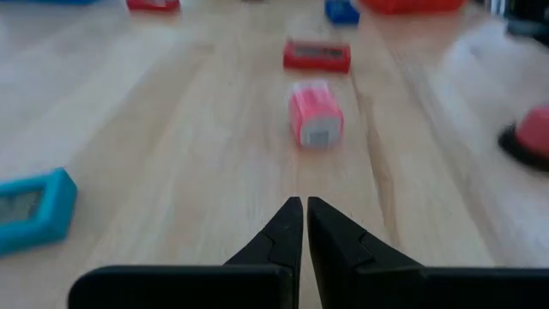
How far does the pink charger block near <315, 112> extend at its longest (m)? around 0.046 m
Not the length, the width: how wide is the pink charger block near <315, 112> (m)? around 0.032 m
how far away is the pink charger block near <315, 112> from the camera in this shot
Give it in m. around 0.166 m
